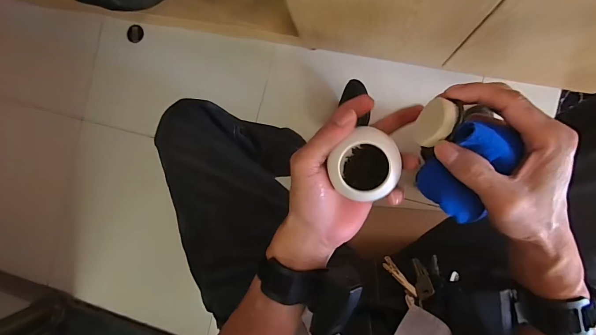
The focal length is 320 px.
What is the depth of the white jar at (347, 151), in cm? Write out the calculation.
Endpoints: (363, 126), (363, 202)
Actual size ≈ 6.7 cm
Size in pixels = 202 − 126 = 76 px
Depth = focal length × actual size / size in pixels = 320 × 6.7 / 76 = 28.2 cm
